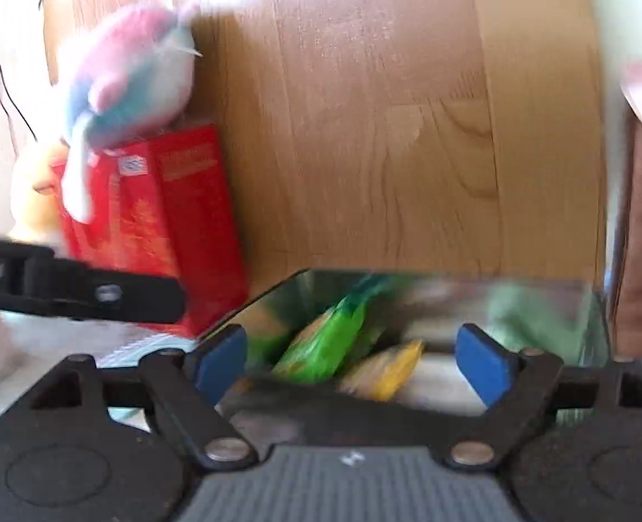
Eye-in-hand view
Measured from the camera, the surface at (253, 327) is 268 mm away.
Straight-line distance, the surface at (225, 487) to the surface at (603, 333): 179 mm.
Relative to the camera, the surface at (603, 333) sits at a depth of 158 mm.
Along the camera's viewing axis, the surface at (306, 156) is 373 mm out.
The actual distance between the surface at (253, 327) and the surface at (306, 156) is close to 178 mm.
The surface at (517, 495) lies at a distance from the surface at (327, 159) of about 343 mm.
